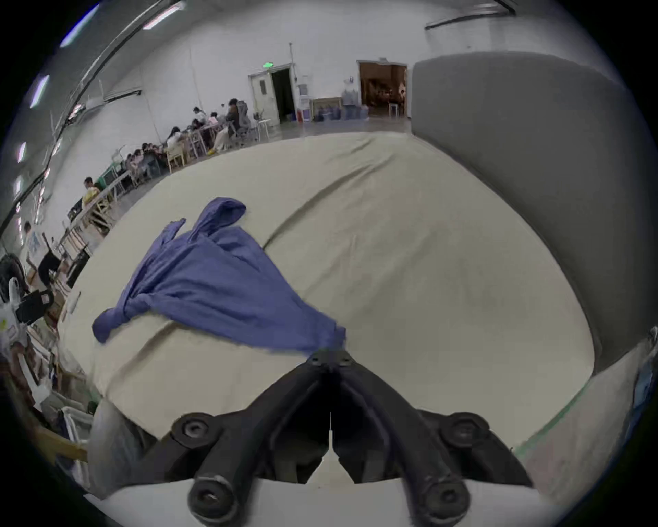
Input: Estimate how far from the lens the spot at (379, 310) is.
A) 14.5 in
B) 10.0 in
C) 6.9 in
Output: B
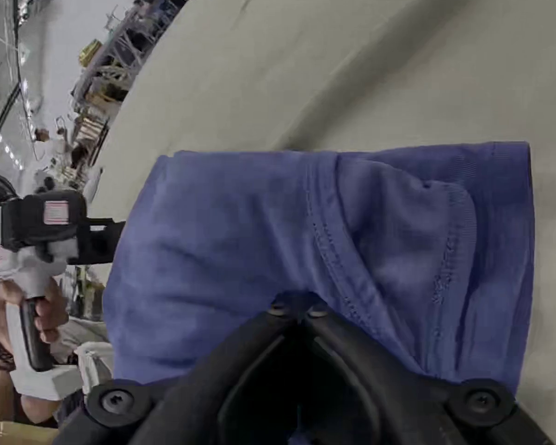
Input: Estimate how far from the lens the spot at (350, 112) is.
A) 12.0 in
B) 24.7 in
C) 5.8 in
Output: C
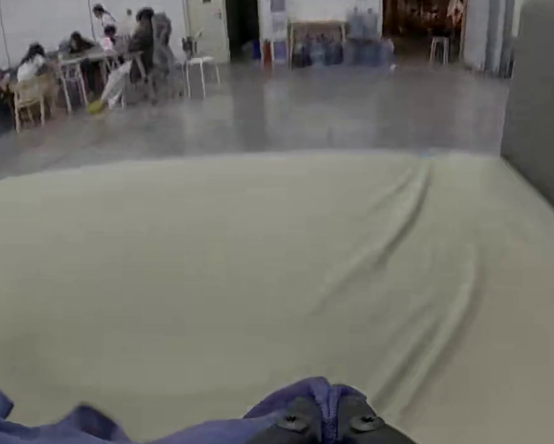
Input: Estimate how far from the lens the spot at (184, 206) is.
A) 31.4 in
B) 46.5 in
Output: A
